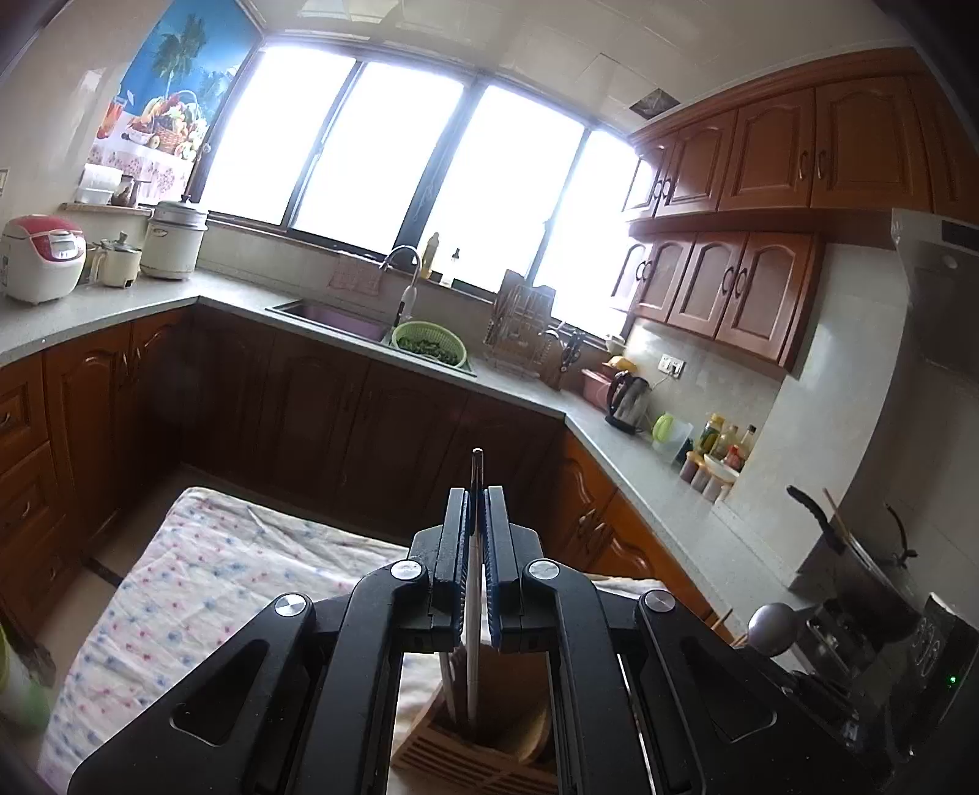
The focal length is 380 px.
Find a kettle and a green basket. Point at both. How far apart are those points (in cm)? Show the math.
Kettle: at (630, 390), depth ~ 142.2 cm
Green basket: at (416, 329), depth ~ 151.6 cm
Gap in the image plane ~ 89.7 cm
Depth gap = 151.6 - 142.2 = 9.4 cm
Distance = sqrt(gap in the image plane**2 + depth gap**2) = sqrt(89.7**2 + 9.4**2) = 90.2 cm
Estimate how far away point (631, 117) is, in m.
1.41
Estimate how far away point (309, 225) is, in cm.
170.1
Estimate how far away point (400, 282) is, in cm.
164.4
